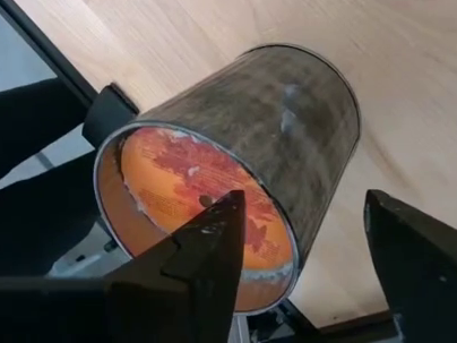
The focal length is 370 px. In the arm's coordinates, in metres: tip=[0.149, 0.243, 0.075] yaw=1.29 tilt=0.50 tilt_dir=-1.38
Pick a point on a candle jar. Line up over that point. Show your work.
Candle jar: pixel (242, 162)
Going straight down, the gripper lands at: (303, 203)
Offset right in the image ≈ -0.017 m
Offset up in the image ≈ 0.014 m
Image right, in the arm's axes = (cos(yaw), sin(yaw)) = (cos(1.29), sin(1.29)) = (0.277, 0.961)
Image up, in the arm's axes = (-sin(yaw), cos(yaw)) = (-0.961, 0.277)
Move = offset right × image right + offset up × image up = -0.017 × (0.277, 0.961) + 0.014 × (-0.961, 0.277) = (-0.018, -0.012) m
Goal = tip + move = (0.149, 0.243) + (-0.018, -0.012) = (0.131, 0.231) m
Distance to move = √((-0.018)² + (-0.012)²) = 0.022 m
Lined up already (within 0.02 m)? 0.022 ≥ 0.02, so no
